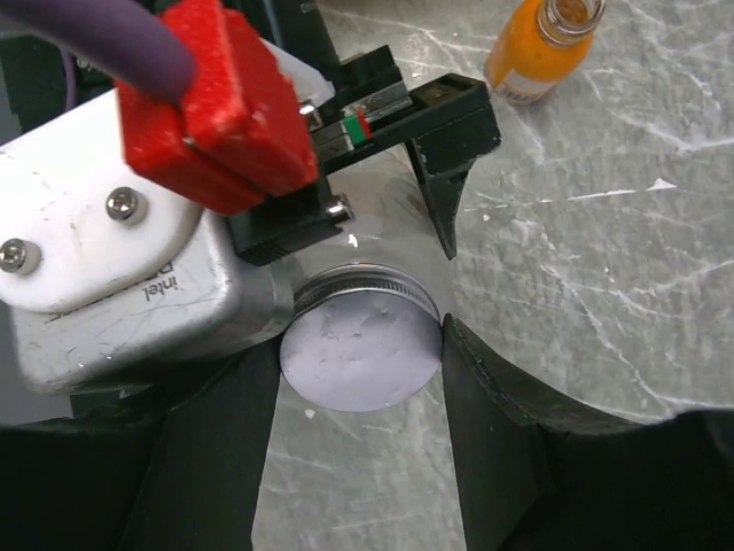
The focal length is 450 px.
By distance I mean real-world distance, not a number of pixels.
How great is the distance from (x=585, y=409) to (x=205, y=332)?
64mm

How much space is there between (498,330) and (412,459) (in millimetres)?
147

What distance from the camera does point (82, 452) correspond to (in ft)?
0.162

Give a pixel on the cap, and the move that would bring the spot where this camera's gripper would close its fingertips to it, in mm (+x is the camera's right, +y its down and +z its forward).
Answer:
(361, 346), offset (1, 4, -8)

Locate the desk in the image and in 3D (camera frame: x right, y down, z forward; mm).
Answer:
[596,230], at (202, -39, 410)

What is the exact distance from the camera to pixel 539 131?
0.404 m

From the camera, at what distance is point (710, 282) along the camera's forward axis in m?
0.412

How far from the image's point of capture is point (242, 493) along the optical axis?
10.5 centimetres

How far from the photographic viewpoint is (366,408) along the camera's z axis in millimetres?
154

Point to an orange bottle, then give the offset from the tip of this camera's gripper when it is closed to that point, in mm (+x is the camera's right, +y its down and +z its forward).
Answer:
[539, 52], offset (122, -175, 169)

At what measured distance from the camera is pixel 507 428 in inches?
2.76

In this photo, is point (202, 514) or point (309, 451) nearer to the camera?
point (202, 514)

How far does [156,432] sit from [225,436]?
0.097 ft

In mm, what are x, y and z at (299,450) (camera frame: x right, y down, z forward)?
(-72, 169, 427)

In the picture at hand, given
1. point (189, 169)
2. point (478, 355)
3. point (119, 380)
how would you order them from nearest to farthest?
point (189, 169) < point (119, 380) < point (478, 355)

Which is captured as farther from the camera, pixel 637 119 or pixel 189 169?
pixel 637 119

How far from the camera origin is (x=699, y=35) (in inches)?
15.63

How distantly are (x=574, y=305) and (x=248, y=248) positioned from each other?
1.321 ft

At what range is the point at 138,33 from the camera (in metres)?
0.042

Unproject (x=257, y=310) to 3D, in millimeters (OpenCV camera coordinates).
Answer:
(-20, 6, 75)
